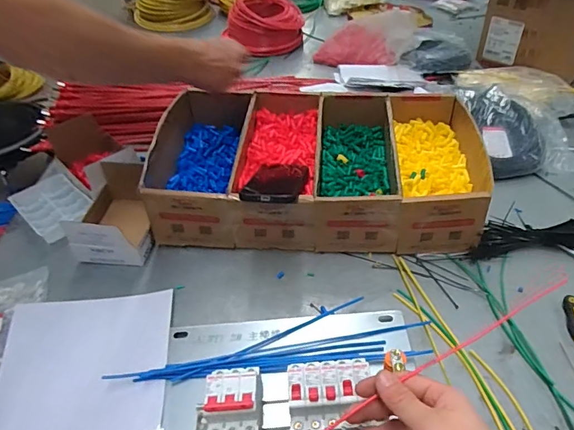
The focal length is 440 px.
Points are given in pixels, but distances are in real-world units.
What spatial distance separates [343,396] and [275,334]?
0.154 metres

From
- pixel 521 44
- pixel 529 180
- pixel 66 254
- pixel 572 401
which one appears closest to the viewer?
pixel 572 401

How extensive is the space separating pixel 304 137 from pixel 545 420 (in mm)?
594

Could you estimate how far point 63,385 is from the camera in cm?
54.4

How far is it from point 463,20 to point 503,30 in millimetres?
381

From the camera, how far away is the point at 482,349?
0.554 m

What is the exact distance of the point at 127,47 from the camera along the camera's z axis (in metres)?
0.618

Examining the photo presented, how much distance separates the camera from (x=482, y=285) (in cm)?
63.1

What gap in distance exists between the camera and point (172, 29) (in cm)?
151.5

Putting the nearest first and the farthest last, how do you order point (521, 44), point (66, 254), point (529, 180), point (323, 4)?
1. point (66, 254)
2. point (529, 180)
3. point (521, 44)
4. point (323, 4)

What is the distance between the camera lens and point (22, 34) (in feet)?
1.681

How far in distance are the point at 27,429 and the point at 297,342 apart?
323mm

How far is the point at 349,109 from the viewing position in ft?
2.806

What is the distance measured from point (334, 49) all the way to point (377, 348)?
2.979 ft

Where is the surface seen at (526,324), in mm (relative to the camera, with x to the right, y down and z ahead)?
(328, 150, 569)

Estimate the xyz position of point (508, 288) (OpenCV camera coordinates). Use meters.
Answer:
(0.331, 0.111, 0.624)

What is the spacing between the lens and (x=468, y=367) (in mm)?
532

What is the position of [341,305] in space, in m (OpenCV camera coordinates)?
(0.079, 0.131, 0.616)

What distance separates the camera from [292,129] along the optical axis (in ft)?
2.791

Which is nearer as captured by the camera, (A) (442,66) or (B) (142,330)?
(B) (142,330)

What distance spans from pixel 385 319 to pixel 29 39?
0.539 metres

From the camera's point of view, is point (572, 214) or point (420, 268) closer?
point (420, 268)

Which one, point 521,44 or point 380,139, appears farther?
point 521,44
